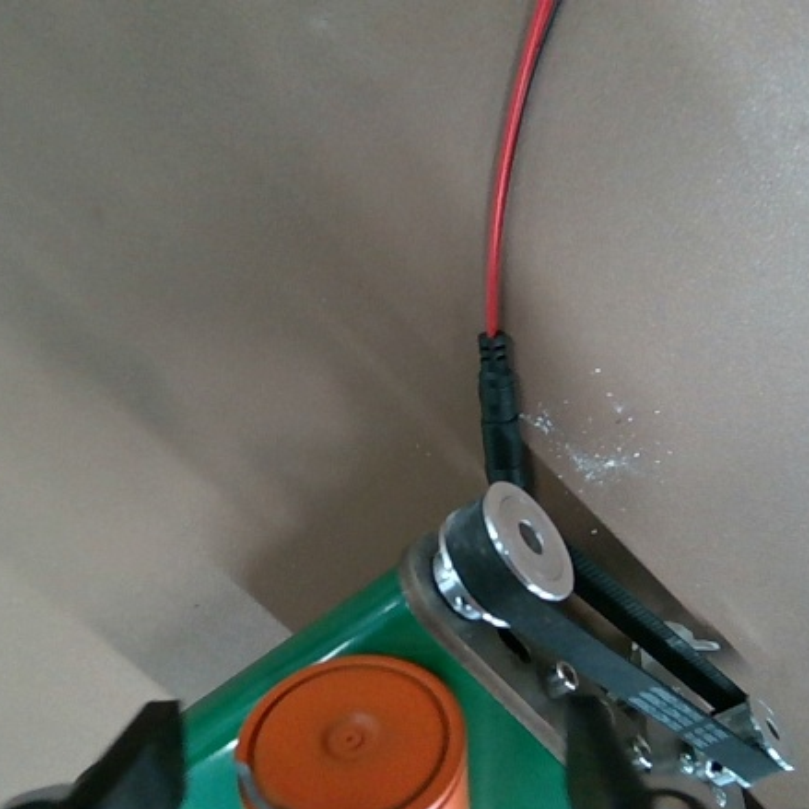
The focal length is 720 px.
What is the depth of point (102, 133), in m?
0.189
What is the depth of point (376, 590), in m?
0.165
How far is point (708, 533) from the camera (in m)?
0.206
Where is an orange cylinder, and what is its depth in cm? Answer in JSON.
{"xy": [358, 762], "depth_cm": 15.1}
